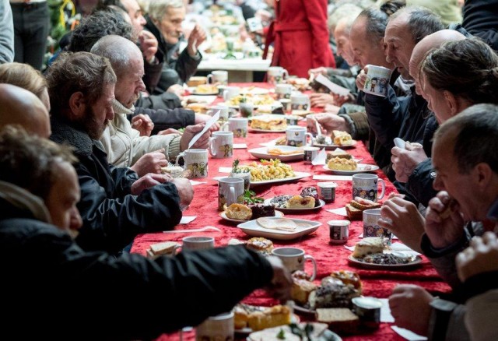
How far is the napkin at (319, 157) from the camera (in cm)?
391.4
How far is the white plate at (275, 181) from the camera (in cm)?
338.4
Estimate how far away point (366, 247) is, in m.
2.322
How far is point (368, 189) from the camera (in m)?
3.006
